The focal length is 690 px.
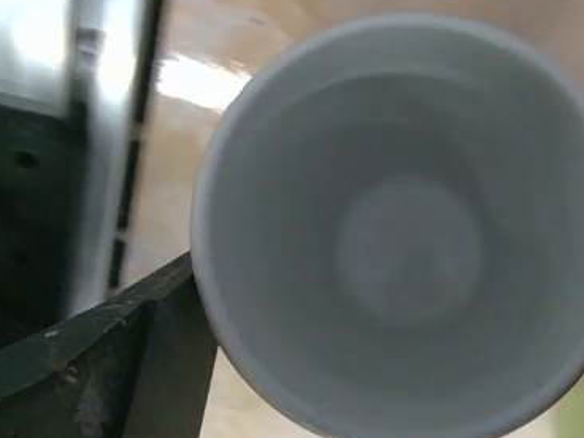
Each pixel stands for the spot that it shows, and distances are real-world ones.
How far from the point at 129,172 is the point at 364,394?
13.3 centimetres

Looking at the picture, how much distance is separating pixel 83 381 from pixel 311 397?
0.047m

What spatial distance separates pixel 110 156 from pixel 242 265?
0.375 ft

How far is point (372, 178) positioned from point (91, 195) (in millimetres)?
121

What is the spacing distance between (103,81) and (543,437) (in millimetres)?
254

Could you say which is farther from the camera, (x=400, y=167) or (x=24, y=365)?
(x=400, y=167)

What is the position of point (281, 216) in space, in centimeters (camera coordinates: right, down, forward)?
(-0.2, -0.1, 14.2)

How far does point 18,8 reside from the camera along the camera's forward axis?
7.86 inches

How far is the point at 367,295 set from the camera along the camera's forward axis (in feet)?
0.515

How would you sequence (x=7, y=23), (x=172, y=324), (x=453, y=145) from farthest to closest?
(x=7, y=23), (x=453, y=145), (x=172, y=324)

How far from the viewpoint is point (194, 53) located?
8.09 inches

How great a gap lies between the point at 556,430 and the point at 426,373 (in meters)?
0.204

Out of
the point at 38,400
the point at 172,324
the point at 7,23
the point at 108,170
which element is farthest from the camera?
the point at 108,170

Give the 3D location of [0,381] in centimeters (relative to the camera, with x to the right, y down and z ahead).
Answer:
(-3.2, 1.8, 8.5)

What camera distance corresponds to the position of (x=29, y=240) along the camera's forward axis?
0.243m

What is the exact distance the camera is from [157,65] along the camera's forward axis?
210mm

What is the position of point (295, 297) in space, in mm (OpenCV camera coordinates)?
(1, 16, 144)

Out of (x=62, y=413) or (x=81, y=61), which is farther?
(x=81, y=61)

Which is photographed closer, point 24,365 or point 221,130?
point 24,365

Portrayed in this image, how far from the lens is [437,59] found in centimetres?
12.7

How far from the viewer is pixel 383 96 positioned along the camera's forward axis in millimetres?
137

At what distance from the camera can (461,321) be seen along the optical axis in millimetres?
152

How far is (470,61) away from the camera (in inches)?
4.88
